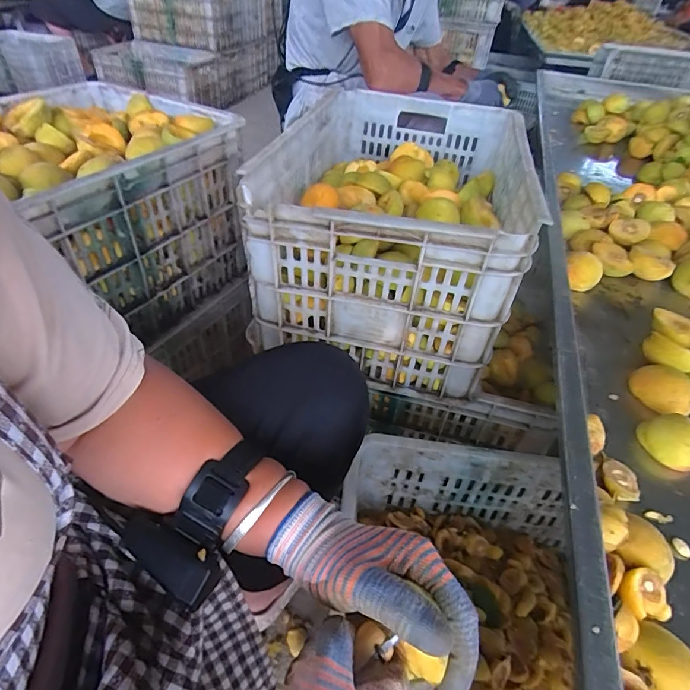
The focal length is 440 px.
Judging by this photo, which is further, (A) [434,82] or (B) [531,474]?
(A) [434,82]

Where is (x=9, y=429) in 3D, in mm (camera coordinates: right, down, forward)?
(-146, 37, 191)

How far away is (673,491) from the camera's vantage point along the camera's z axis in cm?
41.7

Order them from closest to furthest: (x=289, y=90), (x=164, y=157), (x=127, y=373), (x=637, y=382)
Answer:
(x=127, y=373), (x=637, y=382), (x=164, y=157), (x=289, y=90)

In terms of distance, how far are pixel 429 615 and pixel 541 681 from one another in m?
0.44

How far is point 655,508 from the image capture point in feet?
1.30

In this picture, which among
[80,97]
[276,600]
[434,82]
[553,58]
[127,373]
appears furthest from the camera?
[553,58]

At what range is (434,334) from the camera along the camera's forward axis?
583 millimetres

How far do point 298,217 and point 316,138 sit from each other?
306 mm

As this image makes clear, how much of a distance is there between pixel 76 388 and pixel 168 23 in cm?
267.2

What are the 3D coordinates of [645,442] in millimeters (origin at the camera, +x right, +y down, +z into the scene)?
(304, 98, 444)

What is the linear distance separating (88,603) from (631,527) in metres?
0.40

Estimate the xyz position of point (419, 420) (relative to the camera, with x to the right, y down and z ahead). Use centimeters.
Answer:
(12.9, 13.1, 75.8)

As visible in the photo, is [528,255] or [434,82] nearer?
[528,255]

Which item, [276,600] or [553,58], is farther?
[553,58]

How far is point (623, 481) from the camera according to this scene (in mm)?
405

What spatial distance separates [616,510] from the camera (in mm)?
357

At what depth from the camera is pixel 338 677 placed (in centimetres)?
21.8

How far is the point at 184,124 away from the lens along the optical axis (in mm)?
673

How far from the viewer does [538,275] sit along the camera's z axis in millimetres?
1201

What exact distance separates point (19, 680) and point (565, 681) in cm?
62.9

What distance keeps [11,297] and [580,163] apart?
1.43 m

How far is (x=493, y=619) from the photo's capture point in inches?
22.26
